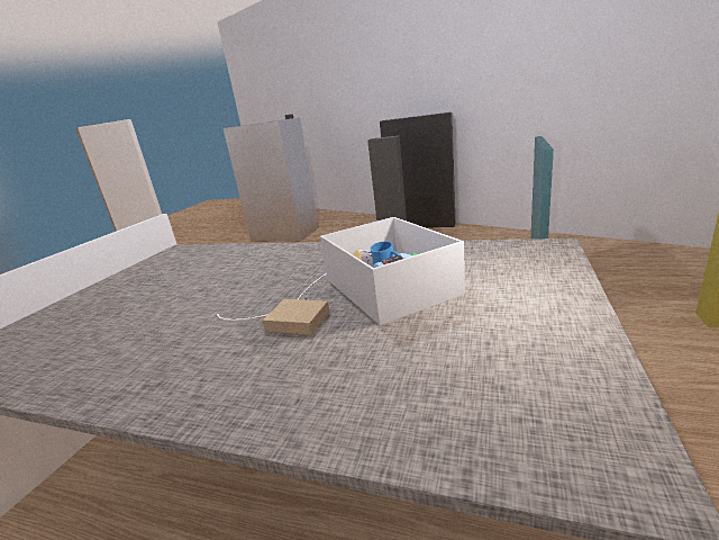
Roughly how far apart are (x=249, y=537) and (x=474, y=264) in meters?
1.153

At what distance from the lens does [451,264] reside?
114.2 cm

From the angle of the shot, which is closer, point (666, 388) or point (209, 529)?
point (209, 529)

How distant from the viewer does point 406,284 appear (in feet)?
3.578

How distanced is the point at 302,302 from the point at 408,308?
32.6 cm

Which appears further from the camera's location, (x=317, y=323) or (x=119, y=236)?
(x=119, y=236)

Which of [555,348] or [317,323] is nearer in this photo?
[555,348]

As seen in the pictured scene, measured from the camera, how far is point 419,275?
3.616 feet

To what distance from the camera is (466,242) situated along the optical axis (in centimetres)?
161.1

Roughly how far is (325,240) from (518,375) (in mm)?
749

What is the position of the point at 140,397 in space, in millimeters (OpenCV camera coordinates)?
(-519, 303, 928)

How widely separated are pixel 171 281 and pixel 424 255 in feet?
3.633

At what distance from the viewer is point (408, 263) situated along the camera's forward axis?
1.073 m

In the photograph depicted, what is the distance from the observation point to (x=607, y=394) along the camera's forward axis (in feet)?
2.465

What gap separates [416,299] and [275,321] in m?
0.406

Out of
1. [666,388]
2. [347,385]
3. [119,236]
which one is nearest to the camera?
[347,385]

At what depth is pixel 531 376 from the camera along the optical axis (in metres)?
0.824

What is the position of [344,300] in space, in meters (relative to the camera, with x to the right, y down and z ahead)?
(-0.049, 0.100, 1.261)

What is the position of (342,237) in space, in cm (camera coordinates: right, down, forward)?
(-6.2, -11.5, 140.2)

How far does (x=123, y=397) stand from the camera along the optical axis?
93.7cm

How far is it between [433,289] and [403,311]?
0.109 m

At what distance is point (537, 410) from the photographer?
73.7 cm

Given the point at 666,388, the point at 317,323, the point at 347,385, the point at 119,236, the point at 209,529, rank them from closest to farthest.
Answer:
the point at 347,385
the point at 317,323
the point at 209,529
the point at 666,388
the point at 119,236
